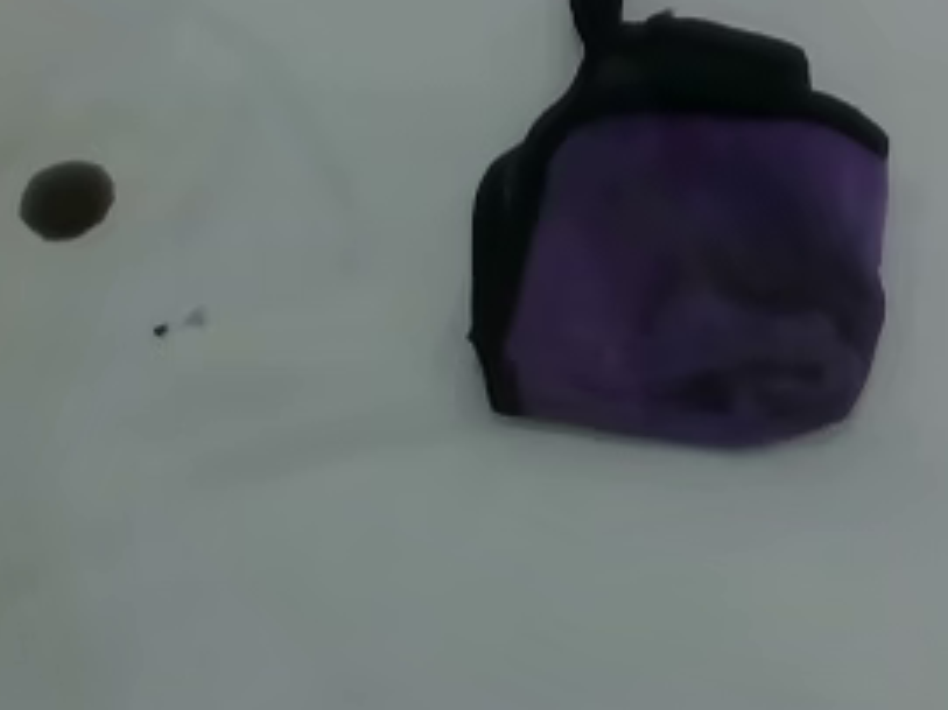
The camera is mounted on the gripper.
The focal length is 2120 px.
<question>Can you estimate how wide the rag actually is? Use mm. Leave out the unit.</question>
<answer>111</answer>
<question>In this picture, how far from the camera is the rag? Use mm. Leave out the unit.</question>
<answer>567</answer>
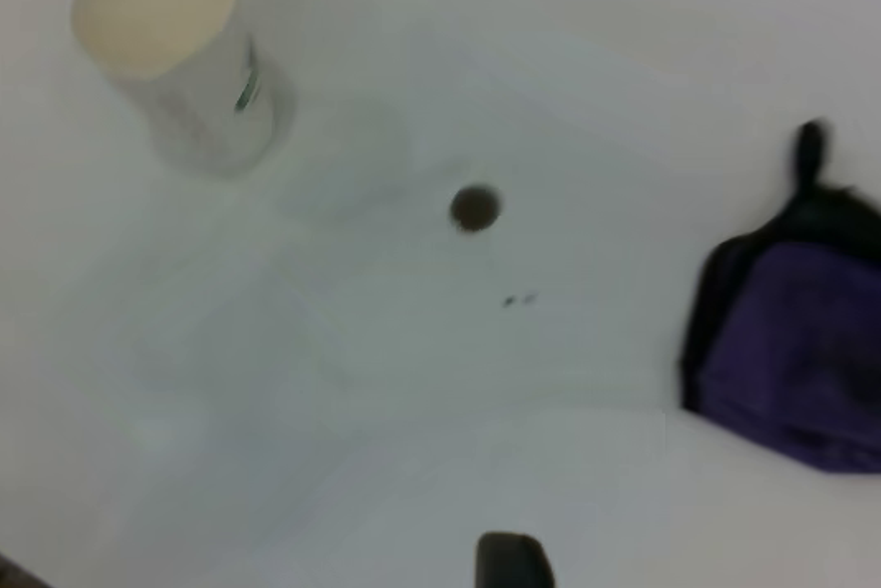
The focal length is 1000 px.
<question>Can you estimate how wide the stain actually is? Use mm. Leave out the unit.</question>
<answer>31</answer>
<question>In this picture, how far from the camera is the rag? Use mm. Leave out the unit.</question>
<answer>465</answer>
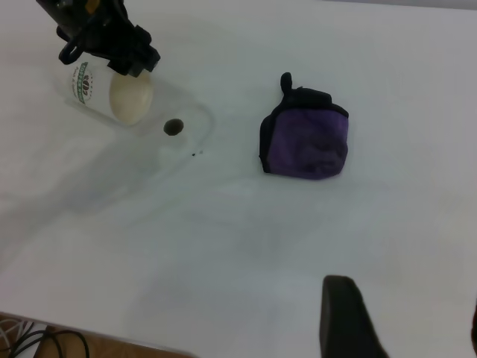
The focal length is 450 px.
<question>In this picture, how far from the camera is the stain? Use mm. Leave out the unit.</question>
<answer>632</answer>
